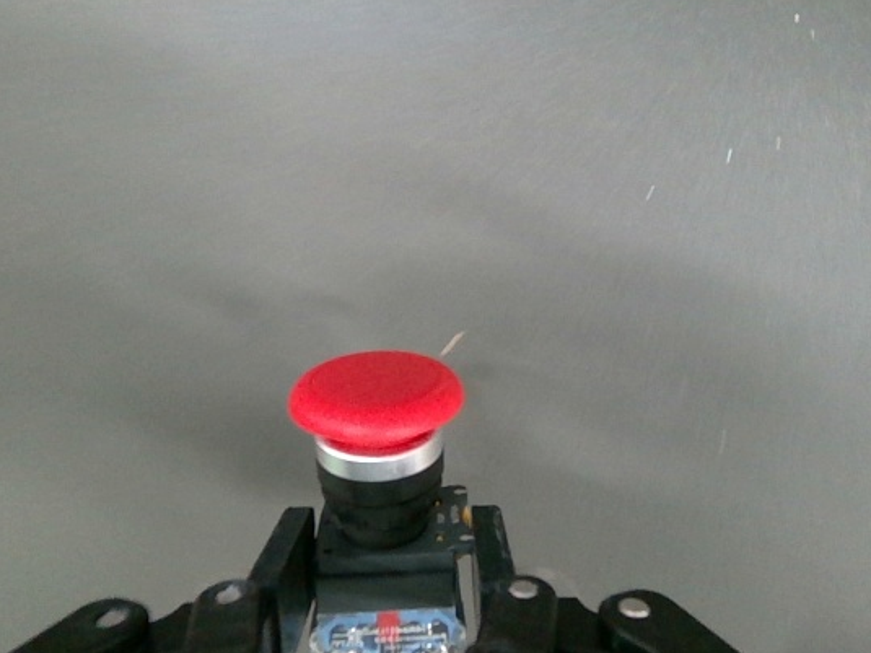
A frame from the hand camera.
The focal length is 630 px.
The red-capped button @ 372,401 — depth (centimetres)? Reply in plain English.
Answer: The depth of the red-capped button @ 372,401 is 13.6 cm.
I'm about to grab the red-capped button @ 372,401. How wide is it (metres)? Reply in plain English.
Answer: The estimated width of the red-capped button @ 372,401 is 0.038 m.
